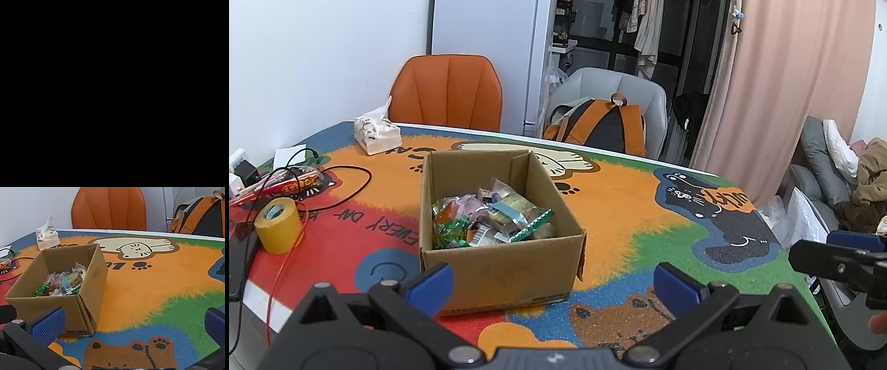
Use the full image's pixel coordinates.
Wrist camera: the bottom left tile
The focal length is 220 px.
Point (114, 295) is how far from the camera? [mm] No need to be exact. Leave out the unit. 502
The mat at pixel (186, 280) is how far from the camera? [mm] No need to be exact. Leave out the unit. 496
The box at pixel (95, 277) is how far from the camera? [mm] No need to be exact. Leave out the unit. 435
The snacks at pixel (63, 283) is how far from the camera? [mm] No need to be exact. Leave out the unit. 428
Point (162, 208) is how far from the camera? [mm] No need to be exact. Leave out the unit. 1322
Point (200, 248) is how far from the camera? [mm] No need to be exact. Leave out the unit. 617
